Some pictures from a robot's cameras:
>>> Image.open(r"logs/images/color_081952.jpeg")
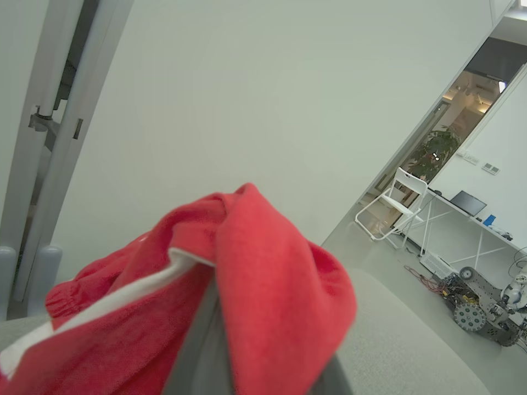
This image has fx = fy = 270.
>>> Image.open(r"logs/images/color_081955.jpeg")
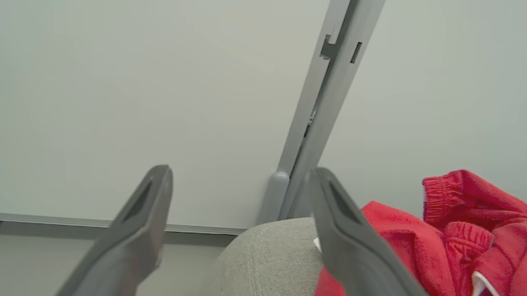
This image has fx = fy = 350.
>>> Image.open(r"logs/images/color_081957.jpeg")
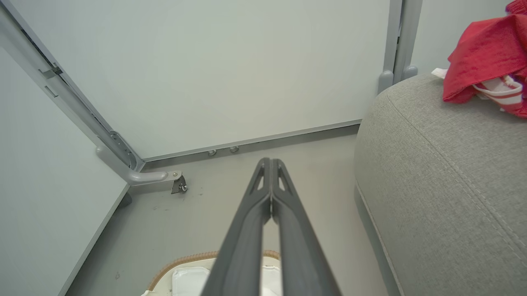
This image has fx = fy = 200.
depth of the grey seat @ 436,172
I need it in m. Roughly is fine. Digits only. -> 0.2
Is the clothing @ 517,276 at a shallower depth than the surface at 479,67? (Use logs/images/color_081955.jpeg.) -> Yep
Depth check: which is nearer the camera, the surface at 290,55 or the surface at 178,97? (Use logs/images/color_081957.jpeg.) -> surface at 290,55
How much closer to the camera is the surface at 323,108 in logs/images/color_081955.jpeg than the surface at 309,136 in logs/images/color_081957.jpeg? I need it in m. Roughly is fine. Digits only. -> 0.2
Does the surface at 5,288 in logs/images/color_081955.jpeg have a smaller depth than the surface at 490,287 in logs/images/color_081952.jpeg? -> Yep
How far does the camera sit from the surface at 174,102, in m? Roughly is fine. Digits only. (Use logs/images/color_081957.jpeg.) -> 0.7
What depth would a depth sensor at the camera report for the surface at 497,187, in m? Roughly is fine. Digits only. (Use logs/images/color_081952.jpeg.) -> 2.9
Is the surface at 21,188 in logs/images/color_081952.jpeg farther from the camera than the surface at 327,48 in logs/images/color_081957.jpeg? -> Nope
